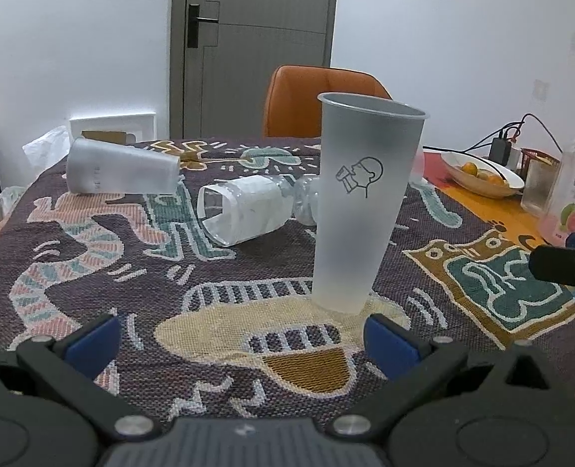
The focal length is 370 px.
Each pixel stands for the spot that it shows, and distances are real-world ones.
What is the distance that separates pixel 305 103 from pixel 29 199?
79.9 cm

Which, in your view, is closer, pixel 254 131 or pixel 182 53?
pixel 182 53

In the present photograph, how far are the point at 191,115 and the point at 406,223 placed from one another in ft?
5.31

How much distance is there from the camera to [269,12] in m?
1.72

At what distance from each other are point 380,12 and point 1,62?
1875mm

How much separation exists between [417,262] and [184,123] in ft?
5.61

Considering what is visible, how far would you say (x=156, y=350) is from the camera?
0.27 m

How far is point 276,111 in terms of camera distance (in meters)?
0.97

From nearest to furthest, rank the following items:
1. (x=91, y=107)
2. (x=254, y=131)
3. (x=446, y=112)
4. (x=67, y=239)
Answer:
(x=67, y=239), (x=446, y=112), (x=91, y=107), (x=254, y=131)

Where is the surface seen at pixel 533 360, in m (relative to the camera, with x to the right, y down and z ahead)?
(0.063, 0.032, 0.075)

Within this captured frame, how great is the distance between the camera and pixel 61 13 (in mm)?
1319

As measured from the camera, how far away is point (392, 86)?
150.3 cm

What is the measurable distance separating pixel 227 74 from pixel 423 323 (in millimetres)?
1797

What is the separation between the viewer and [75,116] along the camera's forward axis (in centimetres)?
161.0

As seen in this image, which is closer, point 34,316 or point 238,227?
point 34,316

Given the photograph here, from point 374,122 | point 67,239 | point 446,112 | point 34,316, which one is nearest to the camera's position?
point 374,122

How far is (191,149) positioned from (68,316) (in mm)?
476

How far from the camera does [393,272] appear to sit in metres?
0.40

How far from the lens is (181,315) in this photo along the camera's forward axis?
0.30 metres

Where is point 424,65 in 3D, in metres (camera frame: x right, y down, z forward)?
(0.553, -0.651, 1.285)

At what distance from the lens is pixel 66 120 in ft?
5.24

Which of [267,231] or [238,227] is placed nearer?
[238,227]

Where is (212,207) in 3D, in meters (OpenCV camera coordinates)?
(-0.083, -0.029, 0.408)
